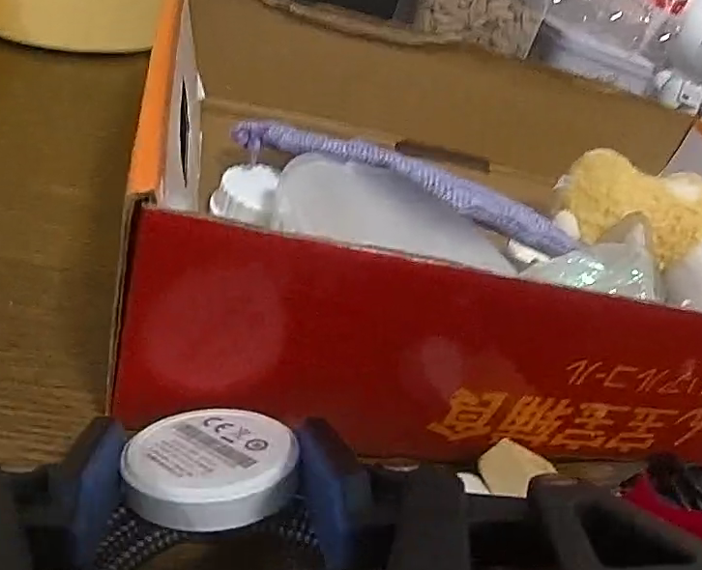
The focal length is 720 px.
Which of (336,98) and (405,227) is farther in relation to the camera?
(336,98)

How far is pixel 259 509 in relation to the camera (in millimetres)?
118

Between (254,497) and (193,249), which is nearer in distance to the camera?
(254,497)

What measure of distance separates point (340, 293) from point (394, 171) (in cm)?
9.5

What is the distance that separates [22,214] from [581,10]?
1.862 feet

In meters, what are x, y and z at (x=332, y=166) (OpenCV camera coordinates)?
(-0.006, -0.040, 0.241)

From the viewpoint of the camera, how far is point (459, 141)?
0.40 m

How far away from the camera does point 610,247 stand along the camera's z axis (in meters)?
0.23

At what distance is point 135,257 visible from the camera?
0.484ft

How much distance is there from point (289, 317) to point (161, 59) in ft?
0.33

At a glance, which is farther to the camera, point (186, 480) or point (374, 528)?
point (186, 480)

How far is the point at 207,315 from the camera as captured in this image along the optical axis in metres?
0.16

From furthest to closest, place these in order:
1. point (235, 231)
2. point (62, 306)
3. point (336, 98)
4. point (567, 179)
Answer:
point (336, 98), point (567, 179), point (62, 306), point (235, 231)

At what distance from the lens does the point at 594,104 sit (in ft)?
1.30

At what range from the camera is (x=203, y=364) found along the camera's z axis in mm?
166

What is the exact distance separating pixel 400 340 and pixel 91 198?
6.12 inches

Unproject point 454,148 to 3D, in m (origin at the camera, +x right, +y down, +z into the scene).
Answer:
(0.060, -0.076, 0.400)

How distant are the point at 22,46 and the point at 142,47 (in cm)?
7.3

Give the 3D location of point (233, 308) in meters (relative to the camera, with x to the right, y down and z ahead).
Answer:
(-0.026, 0.005, 0.156)

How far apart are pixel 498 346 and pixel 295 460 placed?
0.235 ft

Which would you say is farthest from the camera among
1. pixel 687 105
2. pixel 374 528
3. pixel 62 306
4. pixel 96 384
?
pixel 687 105

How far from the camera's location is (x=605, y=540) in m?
0.09

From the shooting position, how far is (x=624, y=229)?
0.963 feet
